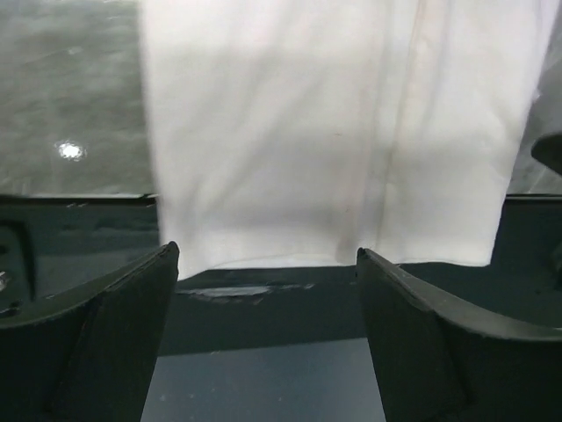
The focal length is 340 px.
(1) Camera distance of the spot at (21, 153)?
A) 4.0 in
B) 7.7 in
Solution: B
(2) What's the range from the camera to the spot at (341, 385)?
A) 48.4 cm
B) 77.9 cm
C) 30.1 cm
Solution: C
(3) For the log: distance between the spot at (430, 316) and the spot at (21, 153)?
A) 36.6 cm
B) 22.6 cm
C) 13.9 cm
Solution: B
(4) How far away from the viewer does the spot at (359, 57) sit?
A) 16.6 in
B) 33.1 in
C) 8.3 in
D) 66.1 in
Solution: C
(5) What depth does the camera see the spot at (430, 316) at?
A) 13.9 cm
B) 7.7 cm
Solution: B
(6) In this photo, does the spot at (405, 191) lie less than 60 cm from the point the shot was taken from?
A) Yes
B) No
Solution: A
